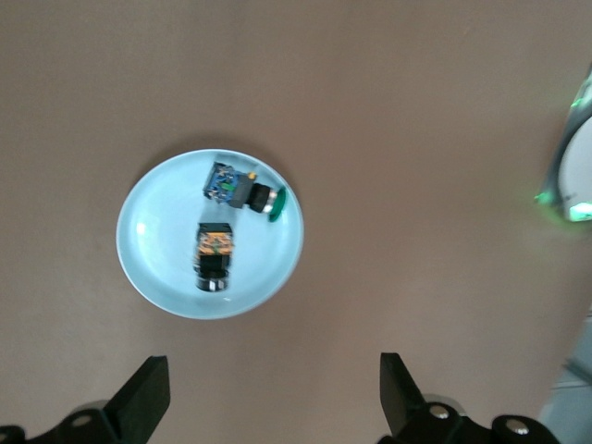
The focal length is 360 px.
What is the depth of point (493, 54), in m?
0.415
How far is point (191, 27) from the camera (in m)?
0.314
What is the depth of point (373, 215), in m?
0.437
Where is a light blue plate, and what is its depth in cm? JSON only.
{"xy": [163, 210], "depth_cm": 35.6}
